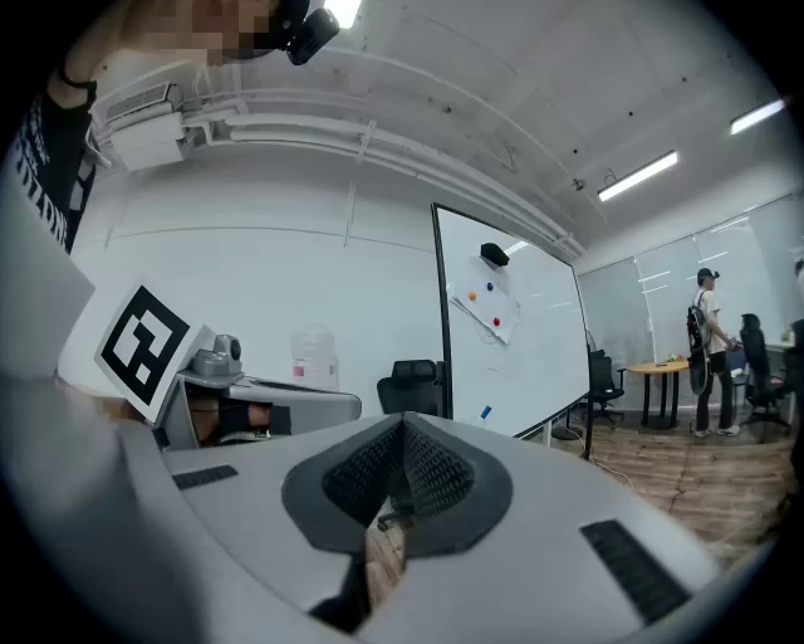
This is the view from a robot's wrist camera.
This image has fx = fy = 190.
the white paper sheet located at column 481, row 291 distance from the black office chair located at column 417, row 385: 36.8 inches
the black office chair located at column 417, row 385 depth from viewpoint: 53.4 inches
